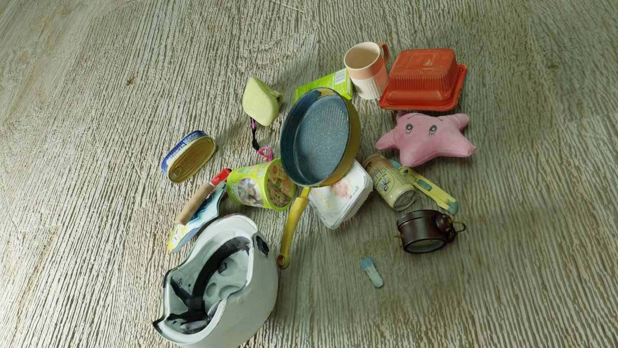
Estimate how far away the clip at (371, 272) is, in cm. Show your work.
Edge pixels: (364, 259), (382, 286)
True size: about 5.9 cm
Size in the image = sqrt((382 - 364)^2 + (286 - 259)^2) = 32 px
Focal length: about 440 px
Distance = focal length * true size / size in the image = 440 * 5.9 / 32 = 81.1 cm
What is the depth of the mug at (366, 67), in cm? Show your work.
Edge pixels: (366, 41), (366, 99)
True size: about 13.3 cm
Size in the image = 99 - 41 = 58 px
Distance = focal length * true size / size in the image = 440 * 13.3 / 58 = 100.9 cm
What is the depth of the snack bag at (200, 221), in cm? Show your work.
Edge pixels: (167, 243), (227, 188)
True size: about 17.4 cm
Size in the image = sqrt((227 - 167)^2 + (243 - 188)^2) = 81 px
Distance = focal length * true size / size in the image = 440 * 17.4 / 81 = 94.5 cm
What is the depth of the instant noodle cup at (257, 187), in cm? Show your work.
Edge pixels: (227, 184), (295, 184)
True size: about 14.8 cm
Size in the image = 295 - 227 = 68 px
Distance = focal length * true size / size in the image = 440 * 14.8 / 68 = 95.8 cm
